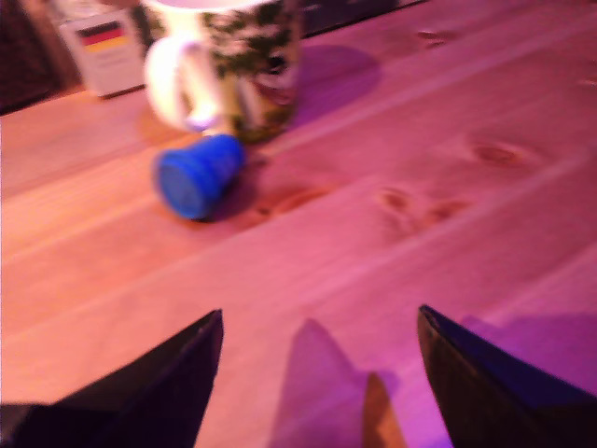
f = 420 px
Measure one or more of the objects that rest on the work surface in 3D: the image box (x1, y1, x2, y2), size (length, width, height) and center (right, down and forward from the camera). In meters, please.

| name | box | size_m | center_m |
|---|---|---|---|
| blue plastic cap | [157, 152, 219, 219] | [0.029, 0.014, 0.034] | [-0.053, -0.014, 0.206] |

